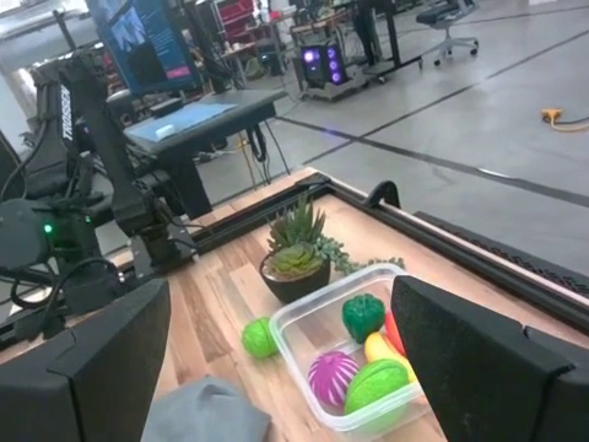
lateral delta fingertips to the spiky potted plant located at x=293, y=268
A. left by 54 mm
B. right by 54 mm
B
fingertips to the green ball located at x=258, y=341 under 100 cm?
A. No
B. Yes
B
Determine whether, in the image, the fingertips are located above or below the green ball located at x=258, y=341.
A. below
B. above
B
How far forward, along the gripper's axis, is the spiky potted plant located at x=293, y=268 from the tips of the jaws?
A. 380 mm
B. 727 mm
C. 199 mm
A
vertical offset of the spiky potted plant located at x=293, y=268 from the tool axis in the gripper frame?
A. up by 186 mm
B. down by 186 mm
B
